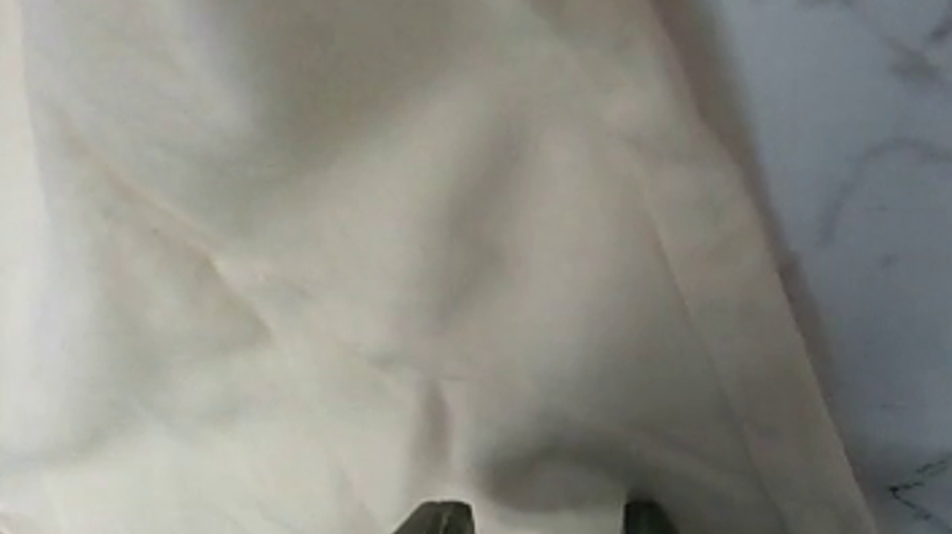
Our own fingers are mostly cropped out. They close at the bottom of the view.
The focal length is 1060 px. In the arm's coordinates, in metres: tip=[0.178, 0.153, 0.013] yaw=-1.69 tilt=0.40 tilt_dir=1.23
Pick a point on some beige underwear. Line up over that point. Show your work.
Beige underwear: at (225, 179)
Going straight down, the gripper lands at: (560, 506)
Gap right in the image ≈ -0.038 m
Gap up in the image ≈ 0.050 m
Image right, in the arm's axes = (cos(yaw), sin(yaw)) = (cos(-1.69), sin(-1.69)) = (-0.119, -0.993)
Image up, in the arm's axes = (-sin(yaw), cos(yaw)) = (0.993, -0.119)
Move = gap right * image right + gap up * image up = -0.038 * (-0.119, -0.993) + 0.050 * (0.993, -0.119) = (0.054, 0.032) m
Target = tip + move = (0.178, 0.153) + (0.054, 0.032) = (0.232, 0.185) m
Length of the move = sqrt(0.054^2 + 0.032^2) = 0.063 m
Lined up before moving (within 0.02 m)? 0.063 >= 0.02, so no
